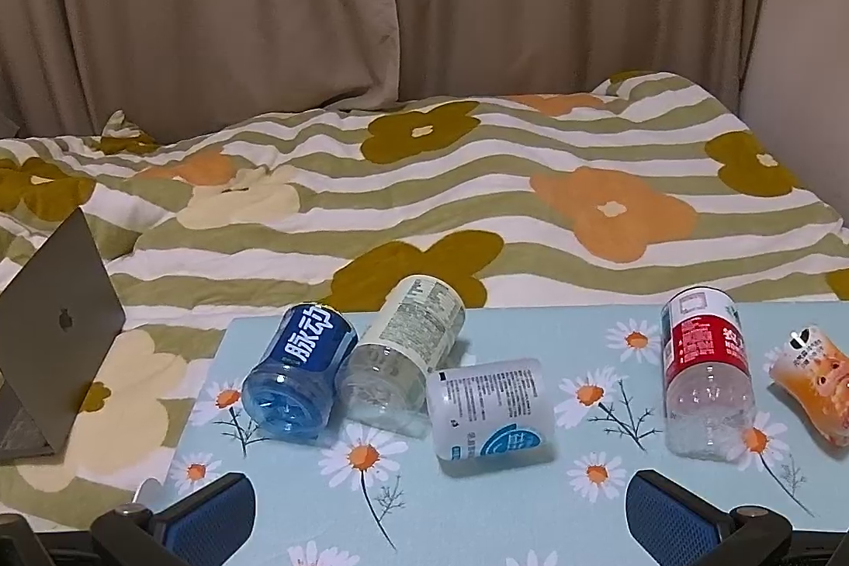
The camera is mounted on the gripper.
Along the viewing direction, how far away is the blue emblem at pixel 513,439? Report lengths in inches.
About 14.3 inches

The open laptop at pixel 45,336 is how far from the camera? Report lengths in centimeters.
About 61.7 centimeters

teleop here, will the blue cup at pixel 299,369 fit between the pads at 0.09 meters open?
Yes

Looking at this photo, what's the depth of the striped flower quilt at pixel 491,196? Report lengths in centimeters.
About 92.0 centimeters

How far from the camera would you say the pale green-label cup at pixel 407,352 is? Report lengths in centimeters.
About 39.0 centimeters

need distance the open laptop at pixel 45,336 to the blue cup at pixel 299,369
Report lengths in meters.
About 0.473 meters

